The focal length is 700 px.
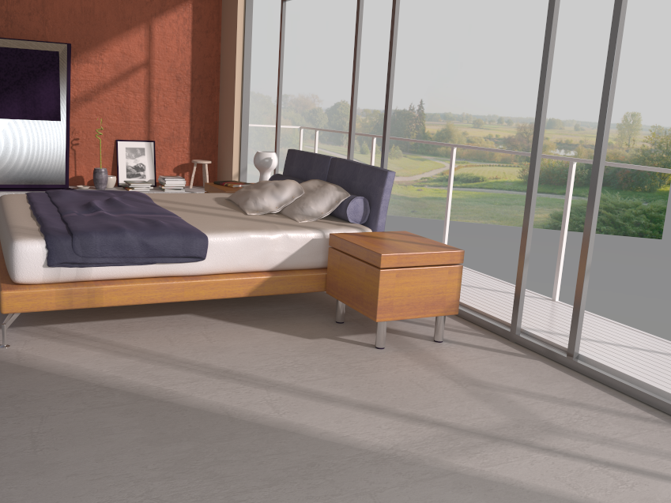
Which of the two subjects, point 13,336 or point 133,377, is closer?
point 133,377

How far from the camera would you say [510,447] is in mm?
2912

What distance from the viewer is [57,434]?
2.75 meters

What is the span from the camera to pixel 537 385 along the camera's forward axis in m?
3.61

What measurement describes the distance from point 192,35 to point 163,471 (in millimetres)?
6857

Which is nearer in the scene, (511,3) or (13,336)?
(13,336)

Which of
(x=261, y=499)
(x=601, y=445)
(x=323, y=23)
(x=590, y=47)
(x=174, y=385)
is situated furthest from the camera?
(x=323, y=23)

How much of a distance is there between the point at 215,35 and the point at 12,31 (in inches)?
90.3

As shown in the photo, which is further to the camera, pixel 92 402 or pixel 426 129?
pixel 426 129

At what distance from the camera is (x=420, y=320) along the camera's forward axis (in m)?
4.61

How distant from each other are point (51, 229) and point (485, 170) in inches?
853

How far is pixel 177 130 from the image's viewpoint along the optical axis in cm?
853

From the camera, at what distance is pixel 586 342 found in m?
4.12

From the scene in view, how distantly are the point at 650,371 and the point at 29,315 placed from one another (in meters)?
3.53

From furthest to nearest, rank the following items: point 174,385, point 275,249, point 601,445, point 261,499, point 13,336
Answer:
point 275,249 → point 13,336 → point 174,385 → point 601,445 → point 261,499

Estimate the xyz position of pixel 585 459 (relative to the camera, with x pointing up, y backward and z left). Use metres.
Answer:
(-0.84, -2.86, -1.00)

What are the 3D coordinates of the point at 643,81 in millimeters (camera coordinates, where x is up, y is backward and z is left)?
(5425, -22721, -9830)

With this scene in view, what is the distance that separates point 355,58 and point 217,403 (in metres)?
3.61

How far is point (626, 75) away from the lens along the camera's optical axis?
22782 mm

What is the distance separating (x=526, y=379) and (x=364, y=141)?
856 inches

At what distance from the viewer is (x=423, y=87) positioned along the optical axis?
24169mm

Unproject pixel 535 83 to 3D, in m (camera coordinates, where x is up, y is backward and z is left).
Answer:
(5.56, -23.40, -6.60)

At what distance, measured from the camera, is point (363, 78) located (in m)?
24.5
